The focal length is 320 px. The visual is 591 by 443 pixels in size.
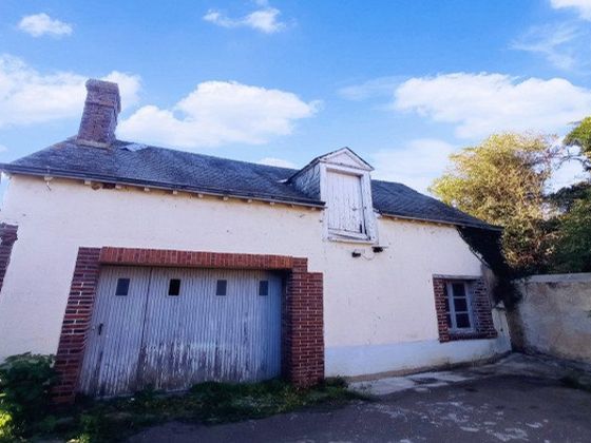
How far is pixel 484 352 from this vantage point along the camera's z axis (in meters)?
8.48

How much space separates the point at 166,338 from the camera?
6020 mm

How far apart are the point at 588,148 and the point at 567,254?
8.05 m

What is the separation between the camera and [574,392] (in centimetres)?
608

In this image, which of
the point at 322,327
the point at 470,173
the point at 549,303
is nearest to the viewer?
the point at 322,327

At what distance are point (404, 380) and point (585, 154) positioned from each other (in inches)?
500

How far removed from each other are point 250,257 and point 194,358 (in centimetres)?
215

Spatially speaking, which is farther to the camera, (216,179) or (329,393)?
(216,179)

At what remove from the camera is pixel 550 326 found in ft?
26.8

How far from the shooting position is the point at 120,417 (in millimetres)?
4695

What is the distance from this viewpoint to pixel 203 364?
242 inches

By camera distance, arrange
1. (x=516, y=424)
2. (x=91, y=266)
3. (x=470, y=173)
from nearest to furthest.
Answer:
1. (x=516, y=424)
2. (x=91, y=266)
3. (x=470, y=173)

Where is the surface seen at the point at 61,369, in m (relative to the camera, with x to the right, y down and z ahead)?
(-3.62, 2.29, 4.98)

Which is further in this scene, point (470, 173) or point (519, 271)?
point (470, 173)

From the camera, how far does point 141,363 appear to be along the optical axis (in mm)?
5779

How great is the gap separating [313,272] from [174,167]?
4202 mm

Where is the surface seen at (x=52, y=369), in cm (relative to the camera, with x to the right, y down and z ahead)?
(-351, 213, 464)

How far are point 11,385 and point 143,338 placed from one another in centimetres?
190

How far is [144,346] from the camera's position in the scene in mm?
5842

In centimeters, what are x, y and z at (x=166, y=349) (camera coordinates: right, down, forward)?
(-240, 237, 597)

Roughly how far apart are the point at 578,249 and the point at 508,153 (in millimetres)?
7905

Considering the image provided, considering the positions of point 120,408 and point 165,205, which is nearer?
point 120,408

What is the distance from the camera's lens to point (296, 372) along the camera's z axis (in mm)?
6266
